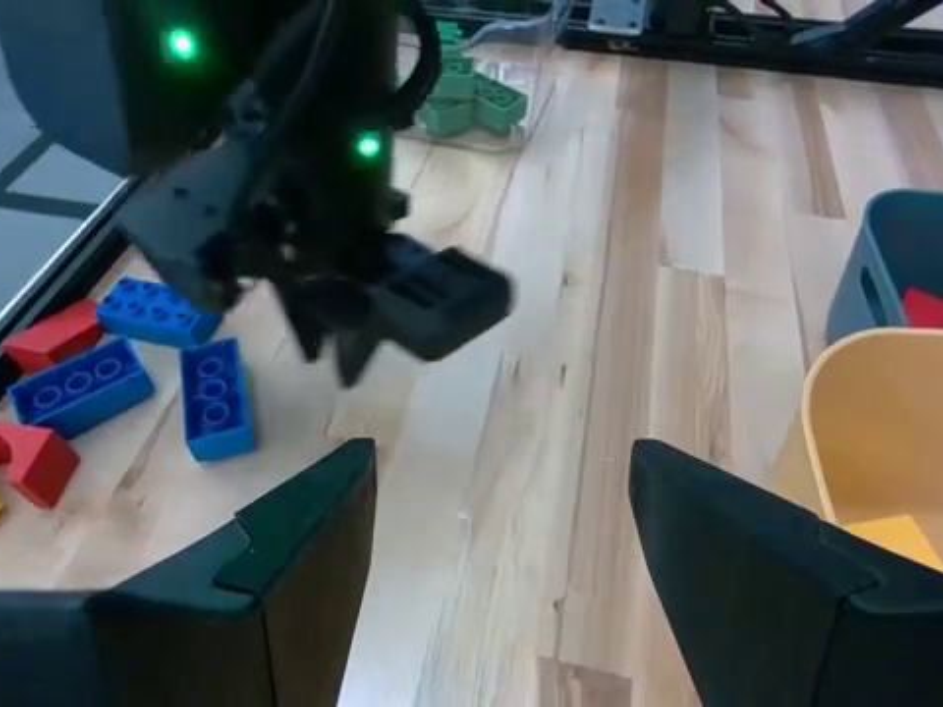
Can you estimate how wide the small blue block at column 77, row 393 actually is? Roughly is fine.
4 centimetres
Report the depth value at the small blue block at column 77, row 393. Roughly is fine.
33 centimetres
